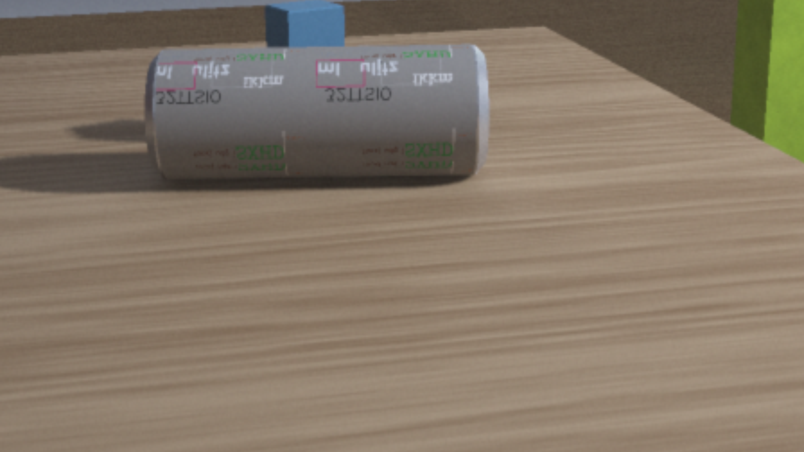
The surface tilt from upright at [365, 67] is 56 deg.
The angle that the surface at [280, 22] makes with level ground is 90 deg.
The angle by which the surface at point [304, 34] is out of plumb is 0 deg.
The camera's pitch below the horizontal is 20 deg.
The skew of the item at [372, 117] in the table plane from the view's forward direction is 89 deg.
